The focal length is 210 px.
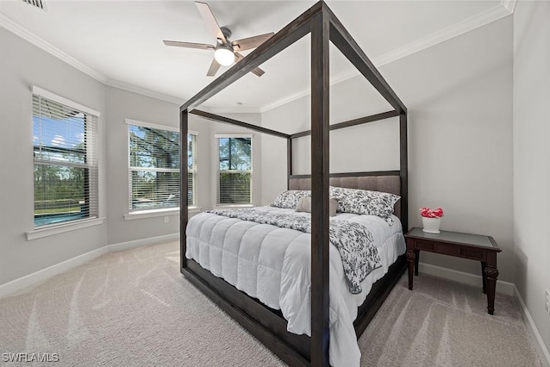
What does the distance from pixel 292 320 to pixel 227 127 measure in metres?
4.21

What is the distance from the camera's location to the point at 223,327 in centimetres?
163

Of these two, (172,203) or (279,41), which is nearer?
(279,41)

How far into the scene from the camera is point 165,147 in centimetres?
417

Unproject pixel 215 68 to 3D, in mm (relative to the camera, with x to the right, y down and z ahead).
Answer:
(-721, -1408, 2611)

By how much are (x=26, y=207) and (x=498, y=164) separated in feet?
16.5

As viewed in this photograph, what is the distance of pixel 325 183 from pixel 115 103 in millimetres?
4075

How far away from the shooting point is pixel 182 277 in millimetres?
2492

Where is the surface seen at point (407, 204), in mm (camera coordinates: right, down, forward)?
(1646, 263, 2645)

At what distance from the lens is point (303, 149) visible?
3935 millimetres

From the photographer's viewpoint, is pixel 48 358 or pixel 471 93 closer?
pixel 48 358

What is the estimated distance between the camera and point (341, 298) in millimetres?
1172

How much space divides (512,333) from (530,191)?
1041 mm

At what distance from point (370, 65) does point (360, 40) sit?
4.14ft

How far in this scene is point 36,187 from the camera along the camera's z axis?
251 centimetres

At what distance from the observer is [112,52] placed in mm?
2792

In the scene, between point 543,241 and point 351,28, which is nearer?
point 543,241

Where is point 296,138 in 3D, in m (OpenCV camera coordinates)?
(0.42, -0.85, 4.03)

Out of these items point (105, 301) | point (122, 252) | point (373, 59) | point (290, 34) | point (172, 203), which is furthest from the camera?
point (172, 203)

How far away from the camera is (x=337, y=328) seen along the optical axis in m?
1.11

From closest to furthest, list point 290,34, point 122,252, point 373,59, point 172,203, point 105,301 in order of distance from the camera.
1. point 290,34
2. point 105,301
3. point 373,59
4. point 122,252
5. point 172,203

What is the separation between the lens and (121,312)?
1842mm

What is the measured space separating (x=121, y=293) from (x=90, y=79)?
124 inches
